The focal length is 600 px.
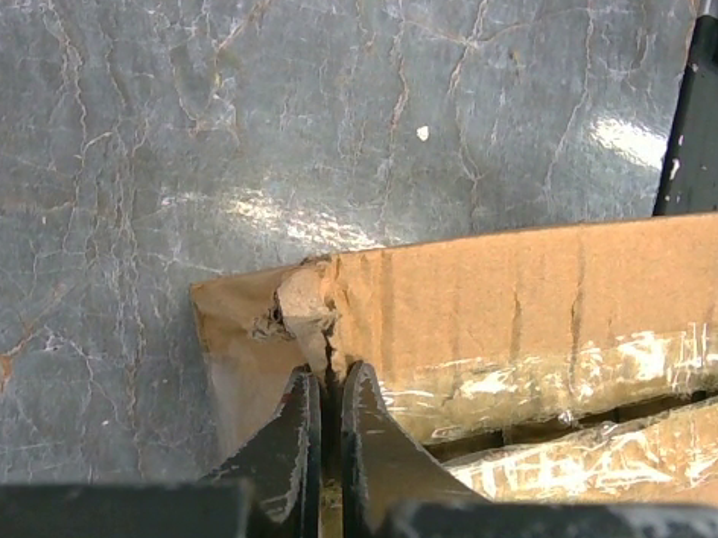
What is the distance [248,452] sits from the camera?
3.58 inches

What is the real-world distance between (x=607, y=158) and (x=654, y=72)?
64mm

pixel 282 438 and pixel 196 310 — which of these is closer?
pixel 282 438

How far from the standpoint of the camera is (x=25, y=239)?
0.774ft

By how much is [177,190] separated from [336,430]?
18.5 cm

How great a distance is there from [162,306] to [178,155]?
6.6 cm

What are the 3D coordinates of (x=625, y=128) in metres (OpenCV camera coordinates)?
(0.152, -0.080, 0.348)

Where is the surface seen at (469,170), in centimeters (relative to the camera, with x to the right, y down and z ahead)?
(5.6, -5.0, 31.0)

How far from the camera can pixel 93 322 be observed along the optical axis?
0.797ft

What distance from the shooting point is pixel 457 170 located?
30.8 centimetres

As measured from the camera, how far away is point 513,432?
0.16 m

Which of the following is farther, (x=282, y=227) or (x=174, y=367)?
(x=282, y=227)

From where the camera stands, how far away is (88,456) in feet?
0.78

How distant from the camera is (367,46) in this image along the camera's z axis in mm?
294

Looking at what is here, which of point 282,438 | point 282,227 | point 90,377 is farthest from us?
point 282,227

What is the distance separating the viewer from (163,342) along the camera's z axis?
0.827 ft

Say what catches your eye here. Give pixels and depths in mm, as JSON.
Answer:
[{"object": "box", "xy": [562, 303], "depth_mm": 164}]
